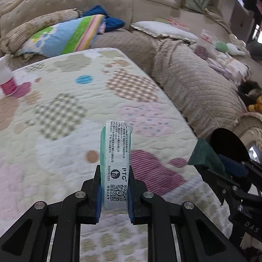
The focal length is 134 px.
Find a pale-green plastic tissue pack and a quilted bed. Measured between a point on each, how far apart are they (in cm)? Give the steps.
Pale-green plastic tissue pack: pixel (116, 161), depth ~ 9.5 cm
Quilted bed: pixel (28, 135), depth ~ 21.3 cm
Offset in the image plane ~ 16.1 cm
Depth offset = 21.3 - 9.5 = 11.8 cm
Distance = sqrt(offset in the image plane**2 + depth offset**2) = sqrt(16.1**2 + 11.8**2) = 20.0 cm
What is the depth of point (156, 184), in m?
0.185
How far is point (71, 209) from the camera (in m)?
0.065
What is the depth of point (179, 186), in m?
0.184
